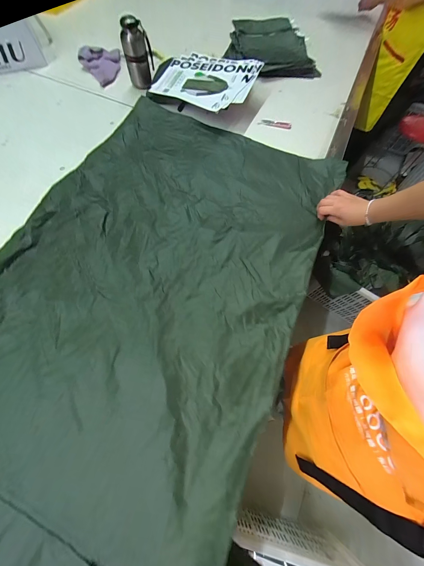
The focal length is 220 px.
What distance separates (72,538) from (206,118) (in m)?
1.00

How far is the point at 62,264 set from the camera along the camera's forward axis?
1.602 feet

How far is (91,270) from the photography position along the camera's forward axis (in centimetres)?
48.7

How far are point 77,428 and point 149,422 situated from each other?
12.1 cm

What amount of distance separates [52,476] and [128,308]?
291 millimetres

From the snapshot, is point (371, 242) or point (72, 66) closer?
point (72, 66)

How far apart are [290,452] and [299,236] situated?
1.962 feet

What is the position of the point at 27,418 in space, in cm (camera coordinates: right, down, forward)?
(-32.0, 23.4, 37.3)

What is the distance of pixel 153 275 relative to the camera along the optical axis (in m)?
0.48

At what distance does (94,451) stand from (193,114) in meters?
0.91

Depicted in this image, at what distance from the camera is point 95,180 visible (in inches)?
22.89

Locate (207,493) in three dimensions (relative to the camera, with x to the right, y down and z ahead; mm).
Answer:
(-7, 324, 332)

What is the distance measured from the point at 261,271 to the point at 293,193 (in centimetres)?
26.1

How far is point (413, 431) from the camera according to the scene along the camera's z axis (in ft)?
0.55

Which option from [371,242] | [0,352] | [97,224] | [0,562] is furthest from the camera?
[371,242]

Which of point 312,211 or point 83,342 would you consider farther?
point 312,211

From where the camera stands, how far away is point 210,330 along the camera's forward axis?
0.44 meters

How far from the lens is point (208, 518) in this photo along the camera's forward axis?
1.036ft

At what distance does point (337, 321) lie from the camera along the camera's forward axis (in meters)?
1.30

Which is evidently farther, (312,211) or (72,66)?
(72,66)

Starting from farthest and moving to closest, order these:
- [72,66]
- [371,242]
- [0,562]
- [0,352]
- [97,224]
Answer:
[371,242]
[72,66]
[97,224]
[0,352]
[0,562]

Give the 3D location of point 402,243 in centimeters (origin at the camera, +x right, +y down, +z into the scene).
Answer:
(98.5, -20.4, 111.6)

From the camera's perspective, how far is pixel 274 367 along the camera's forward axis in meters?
0.41
